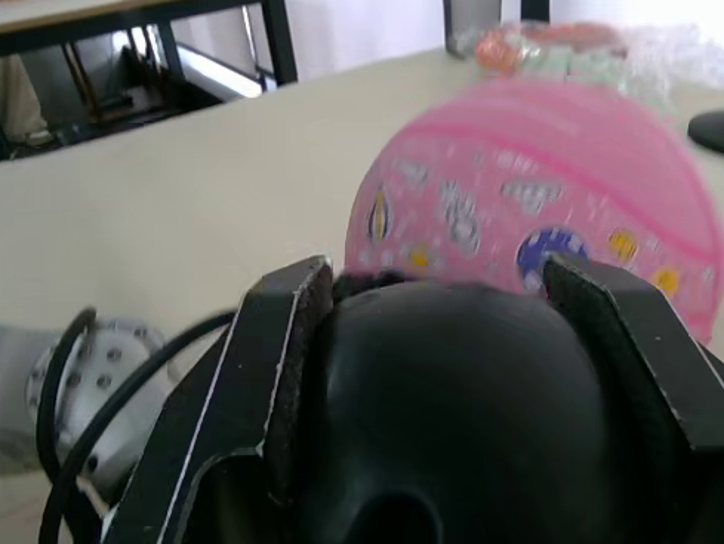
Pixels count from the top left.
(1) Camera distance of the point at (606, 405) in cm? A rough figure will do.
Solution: 6
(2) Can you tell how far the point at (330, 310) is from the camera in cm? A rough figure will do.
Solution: 8
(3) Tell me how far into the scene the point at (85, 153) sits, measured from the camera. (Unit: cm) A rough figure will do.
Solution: 70
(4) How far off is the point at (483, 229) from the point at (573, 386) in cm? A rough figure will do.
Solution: 16
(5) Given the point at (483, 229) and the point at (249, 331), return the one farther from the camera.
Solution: point at (483, 229)
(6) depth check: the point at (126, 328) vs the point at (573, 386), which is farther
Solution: point at (126, 328)
